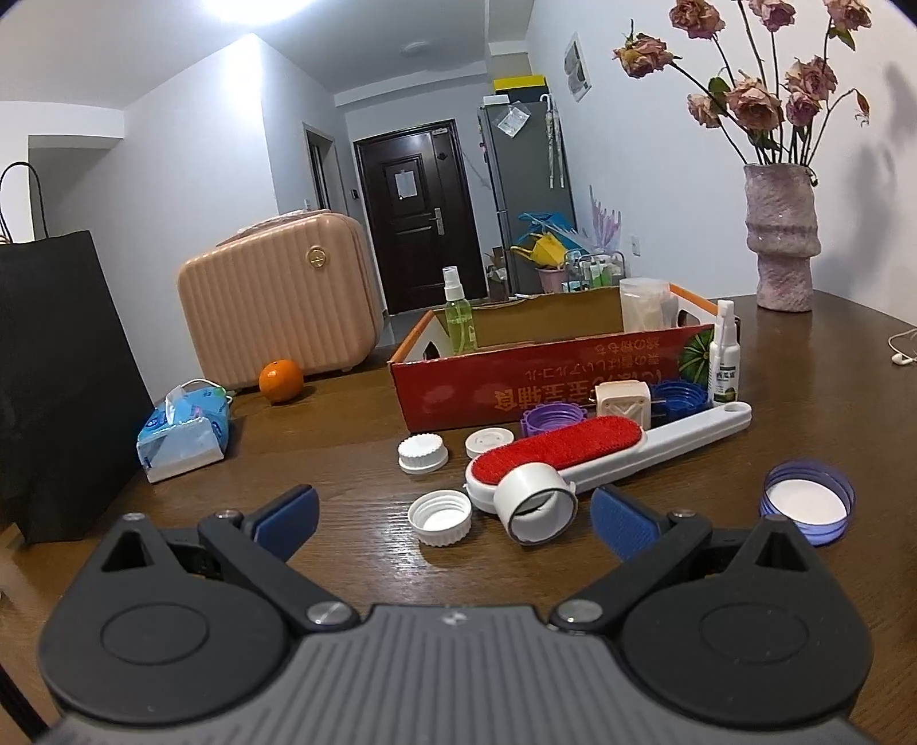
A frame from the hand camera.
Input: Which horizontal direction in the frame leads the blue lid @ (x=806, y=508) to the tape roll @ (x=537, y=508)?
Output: left
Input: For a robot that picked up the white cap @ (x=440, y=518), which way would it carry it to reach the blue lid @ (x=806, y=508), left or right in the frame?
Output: right
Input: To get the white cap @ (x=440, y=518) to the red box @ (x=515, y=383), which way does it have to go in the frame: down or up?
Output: up
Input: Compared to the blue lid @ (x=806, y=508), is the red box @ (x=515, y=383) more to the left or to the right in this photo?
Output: left
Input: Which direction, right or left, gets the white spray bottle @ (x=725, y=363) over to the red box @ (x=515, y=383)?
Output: left
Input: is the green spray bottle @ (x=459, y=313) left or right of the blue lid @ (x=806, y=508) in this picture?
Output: left
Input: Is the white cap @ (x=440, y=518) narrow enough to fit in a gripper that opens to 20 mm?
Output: no
